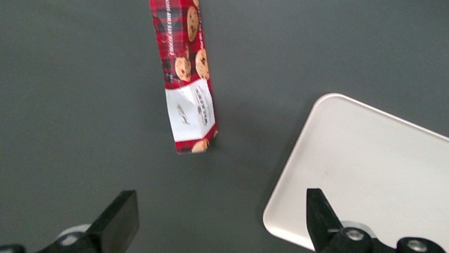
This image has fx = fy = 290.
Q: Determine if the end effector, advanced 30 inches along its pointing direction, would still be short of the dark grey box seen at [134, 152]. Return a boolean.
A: The camera can't see the dark grey box from here.
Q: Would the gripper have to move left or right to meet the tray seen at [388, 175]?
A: To reach the tray seen at [388, 175], the hand has to go right.
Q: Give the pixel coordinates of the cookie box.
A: [181, 61]
